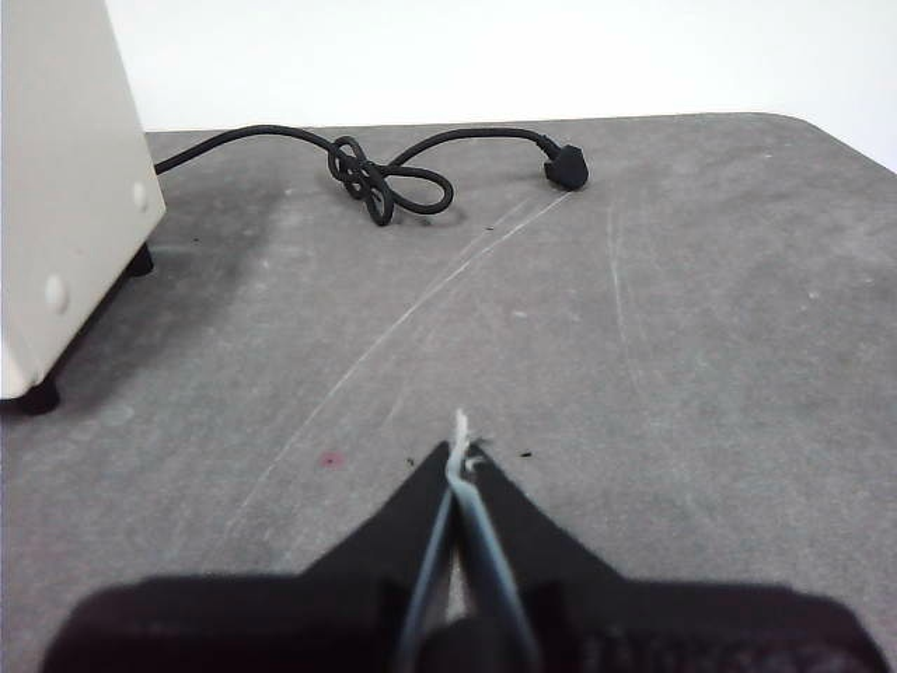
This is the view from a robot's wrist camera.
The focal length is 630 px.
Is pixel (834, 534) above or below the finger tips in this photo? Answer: below
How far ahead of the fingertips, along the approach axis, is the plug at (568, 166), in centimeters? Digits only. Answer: 43.5
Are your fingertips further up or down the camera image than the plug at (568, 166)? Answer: down
